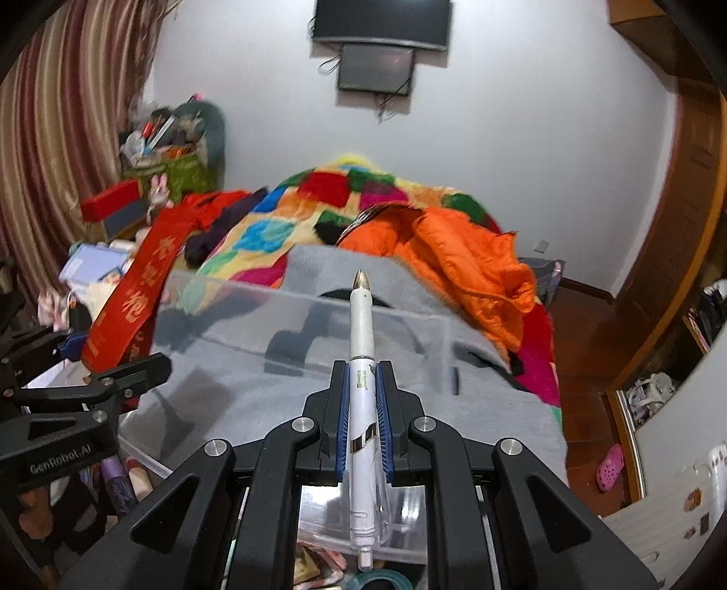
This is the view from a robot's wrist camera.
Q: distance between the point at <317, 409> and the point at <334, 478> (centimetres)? 2.8 cm
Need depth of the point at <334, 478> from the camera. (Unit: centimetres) 6.8 cm
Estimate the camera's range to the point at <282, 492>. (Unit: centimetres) 5.3 cm
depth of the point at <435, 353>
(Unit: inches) 7.8 in
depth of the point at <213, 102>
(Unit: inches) 52.4 in
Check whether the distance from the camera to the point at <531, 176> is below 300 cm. yes
